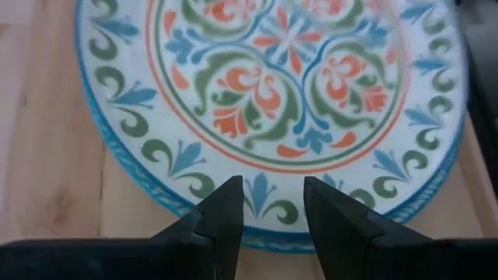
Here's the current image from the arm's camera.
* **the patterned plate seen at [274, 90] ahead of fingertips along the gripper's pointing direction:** 0.033 metres
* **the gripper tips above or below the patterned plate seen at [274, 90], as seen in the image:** below
